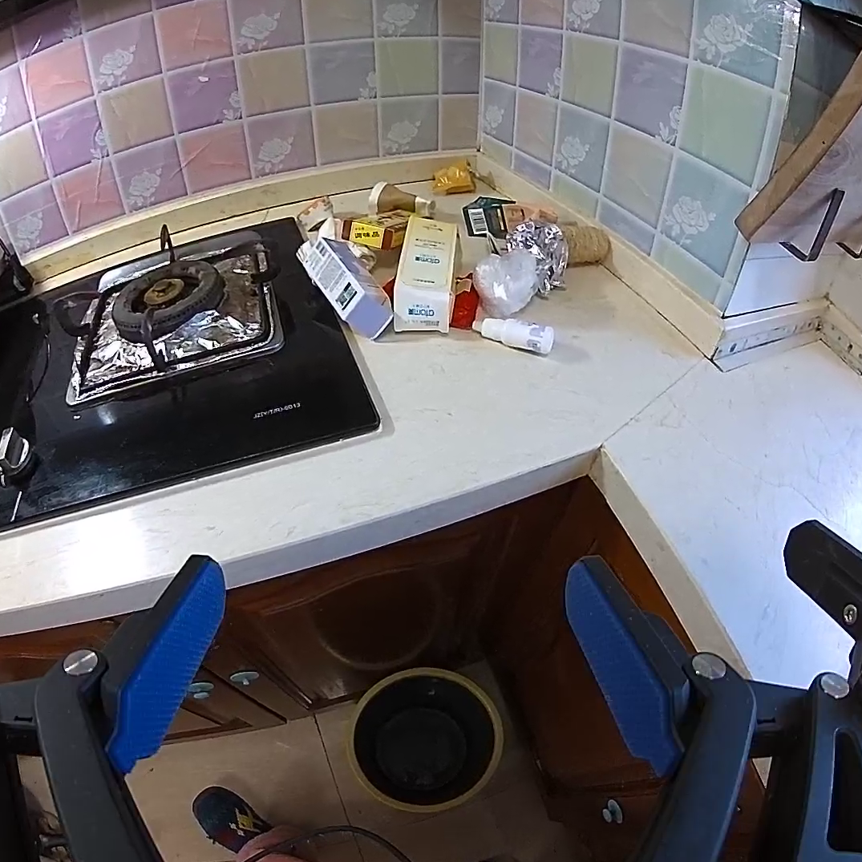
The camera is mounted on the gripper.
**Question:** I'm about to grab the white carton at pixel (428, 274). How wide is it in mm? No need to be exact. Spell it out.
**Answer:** fifty-two millimetres

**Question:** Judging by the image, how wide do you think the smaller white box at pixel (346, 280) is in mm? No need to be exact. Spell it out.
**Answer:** forty-three millimetres

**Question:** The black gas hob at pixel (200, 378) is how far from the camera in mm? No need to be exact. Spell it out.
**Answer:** three hundred ninety-six millimetres

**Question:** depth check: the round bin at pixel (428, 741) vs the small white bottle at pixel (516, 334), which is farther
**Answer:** the round bin

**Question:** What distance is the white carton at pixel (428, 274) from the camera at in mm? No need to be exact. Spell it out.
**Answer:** four hundred twenty-two millimetres

